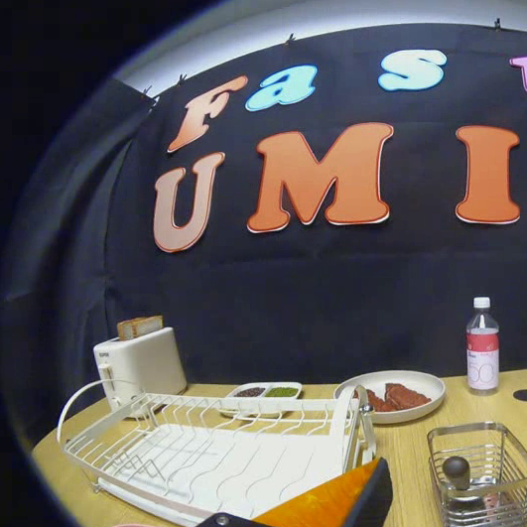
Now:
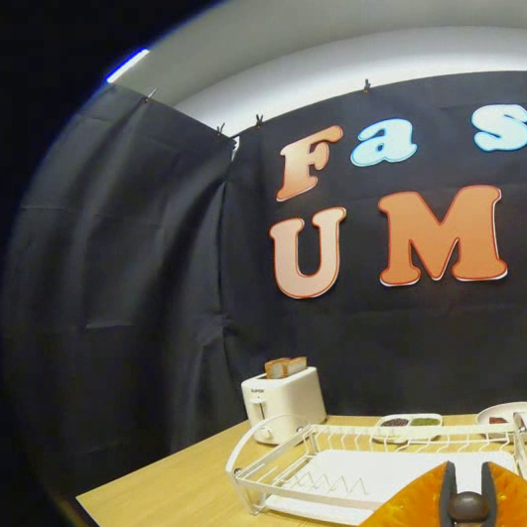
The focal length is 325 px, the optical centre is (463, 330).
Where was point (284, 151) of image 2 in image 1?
[189, 104]
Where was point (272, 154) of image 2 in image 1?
[178, 108]
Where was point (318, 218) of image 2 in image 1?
[198, 165]
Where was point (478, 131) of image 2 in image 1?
[385, 72]
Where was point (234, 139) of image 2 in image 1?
[154, 99]
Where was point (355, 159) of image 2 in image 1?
[250, 104]
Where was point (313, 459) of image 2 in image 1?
[147, 434]
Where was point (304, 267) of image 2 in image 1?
[178, 218]
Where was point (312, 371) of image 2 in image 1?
[166, 332]
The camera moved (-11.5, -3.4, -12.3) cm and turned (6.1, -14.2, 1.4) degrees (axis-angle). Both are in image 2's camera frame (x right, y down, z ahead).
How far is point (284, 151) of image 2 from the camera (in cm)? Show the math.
Same point in image 1: (189, 104)
Lens distortion: too large to triangulate
Depth ≈ 87.8 cm
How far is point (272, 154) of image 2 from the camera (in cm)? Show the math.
Same point in image 1: (178, 108)
Lens distortion: too large to triangulate
Depth ≈ 88.1 cm
